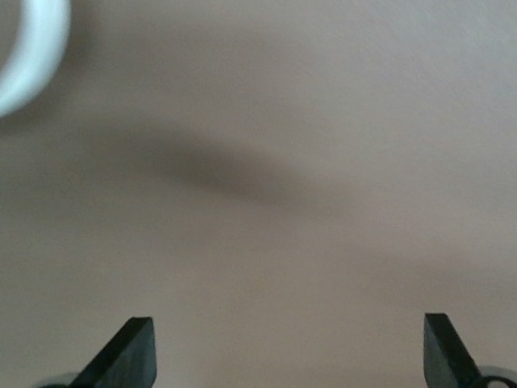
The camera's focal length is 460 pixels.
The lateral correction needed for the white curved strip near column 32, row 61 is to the left.
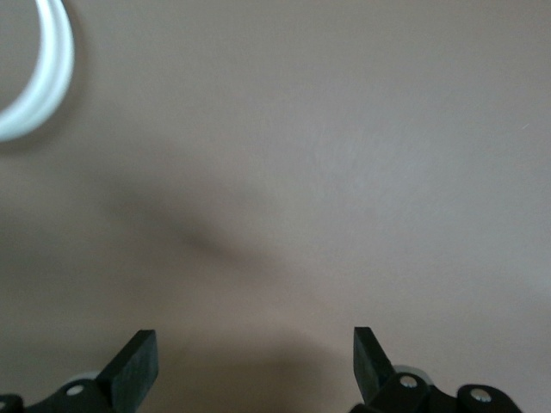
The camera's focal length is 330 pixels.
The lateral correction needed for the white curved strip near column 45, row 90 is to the left.
